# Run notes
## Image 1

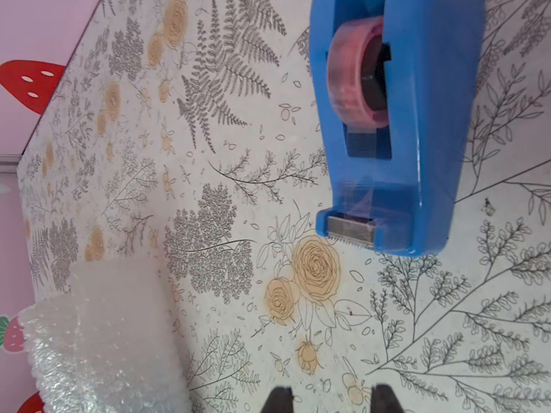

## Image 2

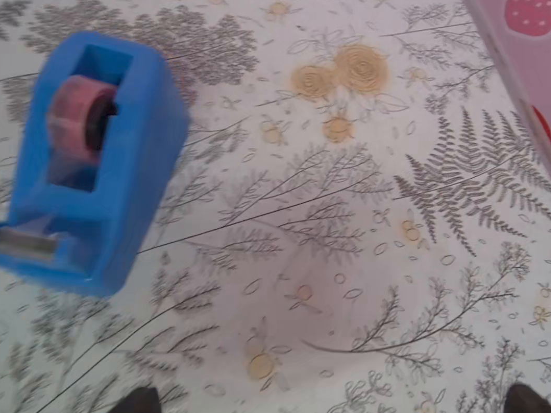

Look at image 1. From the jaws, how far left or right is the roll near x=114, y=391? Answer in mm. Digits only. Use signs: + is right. -173
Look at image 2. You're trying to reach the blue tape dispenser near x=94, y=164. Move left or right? left
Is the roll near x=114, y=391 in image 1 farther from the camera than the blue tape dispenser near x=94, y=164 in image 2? Yes.
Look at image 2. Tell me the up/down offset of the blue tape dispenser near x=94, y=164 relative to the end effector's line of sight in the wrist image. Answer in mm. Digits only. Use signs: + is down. -30
